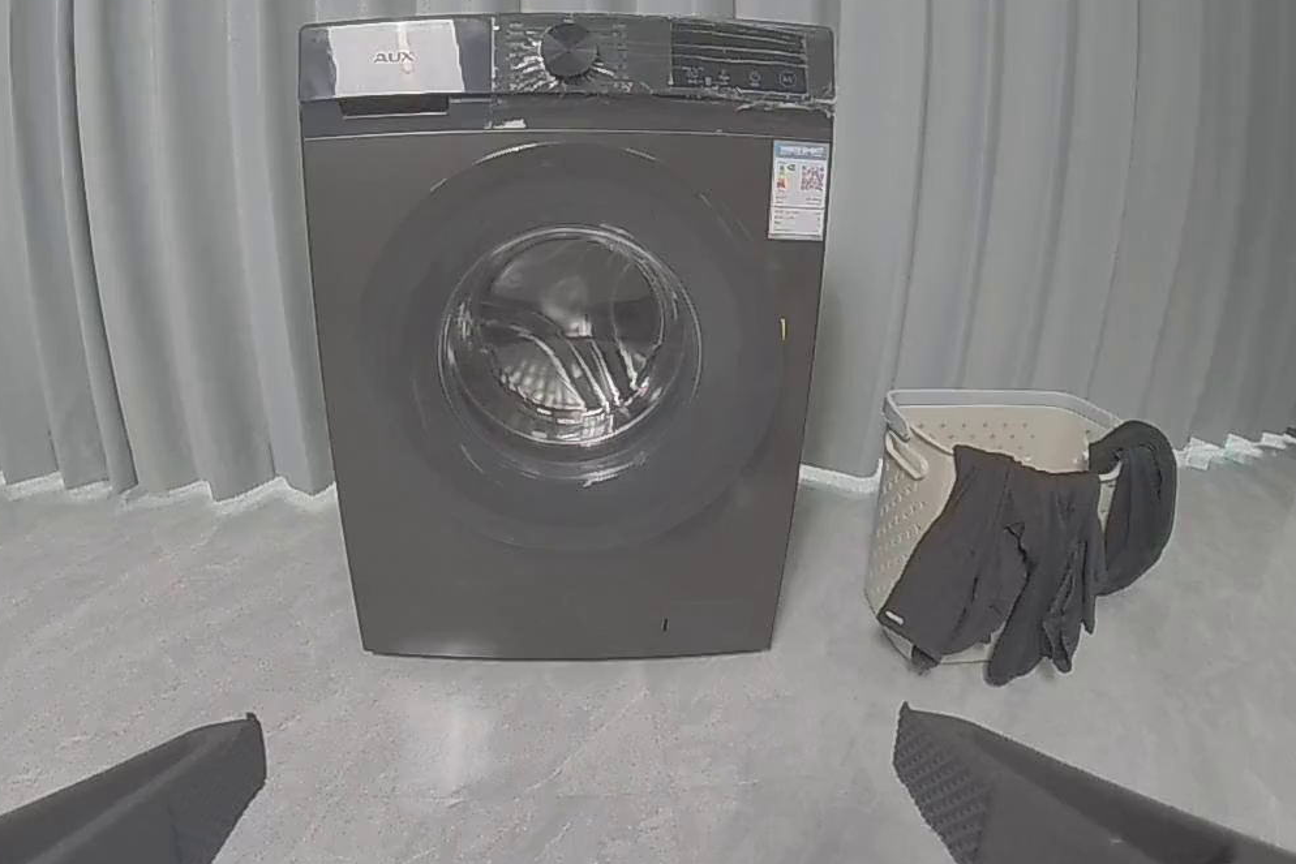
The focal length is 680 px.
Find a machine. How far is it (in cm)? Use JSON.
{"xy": [561, 216], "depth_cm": 72.5}
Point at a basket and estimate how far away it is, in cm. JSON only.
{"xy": [1048, 432], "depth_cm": 100.1}
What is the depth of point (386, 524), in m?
0.850
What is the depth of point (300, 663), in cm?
92.3
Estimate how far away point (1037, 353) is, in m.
1.391
